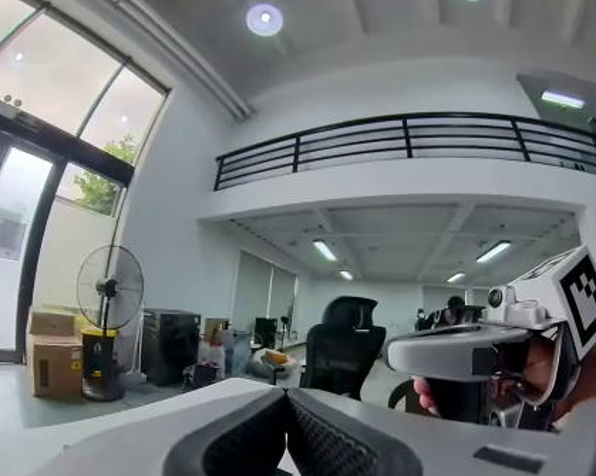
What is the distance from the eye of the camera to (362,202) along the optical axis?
2.69m

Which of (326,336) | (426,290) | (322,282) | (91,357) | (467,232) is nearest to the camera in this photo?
(326,336)

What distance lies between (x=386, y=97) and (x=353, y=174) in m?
1.74

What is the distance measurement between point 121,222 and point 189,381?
235.6cm

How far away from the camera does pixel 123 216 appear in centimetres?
248.9

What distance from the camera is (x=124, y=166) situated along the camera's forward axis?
263.2 centimetres

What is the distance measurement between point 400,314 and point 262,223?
180.33 inches

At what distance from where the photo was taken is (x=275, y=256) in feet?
20.29

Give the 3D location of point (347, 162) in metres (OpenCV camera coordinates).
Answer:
(0.704, -1.083, 3.050)

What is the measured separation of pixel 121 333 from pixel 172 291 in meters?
1.09

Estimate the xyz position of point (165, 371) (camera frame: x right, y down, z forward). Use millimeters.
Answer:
(-1561, 1516, 1919)

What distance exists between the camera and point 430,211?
304.8 centimetres

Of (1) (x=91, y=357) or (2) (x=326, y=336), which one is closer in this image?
(2) (x=326, y=336)

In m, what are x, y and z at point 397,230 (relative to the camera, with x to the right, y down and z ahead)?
(1.826, -0.172, 3.832)

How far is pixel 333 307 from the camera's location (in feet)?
3.41

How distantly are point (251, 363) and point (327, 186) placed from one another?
3.44 meters

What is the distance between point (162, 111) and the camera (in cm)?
313.0

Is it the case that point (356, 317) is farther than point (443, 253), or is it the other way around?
point (443, 253)

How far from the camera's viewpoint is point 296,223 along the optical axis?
422.2 cm

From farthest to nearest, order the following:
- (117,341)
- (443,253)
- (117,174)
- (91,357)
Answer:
(443,253) > (117,174) > (117,341) > (91,357)

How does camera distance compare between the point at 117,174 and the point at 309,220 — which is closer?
the point at 117,174

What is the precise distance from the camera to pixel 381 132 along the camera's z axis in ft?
9.67

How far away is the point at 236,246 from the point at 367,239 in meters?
2.81
